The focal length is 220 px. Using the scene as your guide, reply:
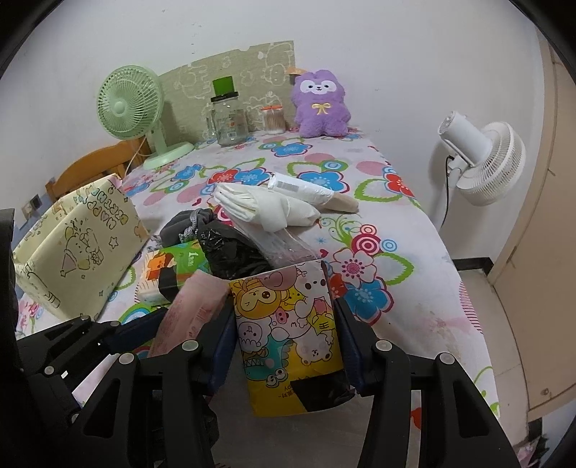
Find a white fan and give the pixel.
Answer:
[482, 162]

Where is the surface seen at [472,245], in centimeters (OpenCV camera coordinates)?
(95.1, -0.6, 84.0)

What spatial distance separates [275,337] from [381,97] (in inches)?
27.30

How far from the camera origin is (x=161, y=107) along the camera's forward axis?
1.345 feet

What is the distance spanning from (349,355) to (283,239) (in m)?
0.11

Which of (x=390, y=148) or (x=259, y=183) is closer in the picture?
(x=259, y=183)

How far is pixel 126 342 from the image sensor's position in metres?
0.11

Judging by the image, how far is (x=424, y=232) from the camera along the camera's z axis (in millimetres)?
197

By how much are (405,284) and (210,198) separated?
270mm

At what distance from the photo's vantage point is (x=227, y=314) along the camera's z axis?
0.10 meters

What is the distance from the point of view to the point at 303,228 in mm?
223

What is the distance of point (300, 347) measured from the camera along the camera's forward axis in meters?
0.09

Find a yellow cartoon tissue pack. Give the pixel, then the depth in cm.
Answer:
(291, 331), 9.6 cm

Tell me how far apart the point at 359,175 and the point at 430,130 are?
51.3cm

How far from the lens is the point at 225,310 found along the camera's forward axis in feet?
0.34

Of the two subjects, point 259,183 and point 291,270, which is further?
point 259,183

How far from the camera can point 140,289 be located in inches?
6.09

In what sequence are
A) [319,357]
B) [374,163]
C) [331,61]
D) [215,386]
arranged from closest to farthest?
[215,386] < [319,357] < [374,163] < [331,61]

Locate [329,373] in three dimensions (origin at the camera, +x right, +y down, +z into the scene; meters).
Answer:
(0.020, 0.057, 0.087)
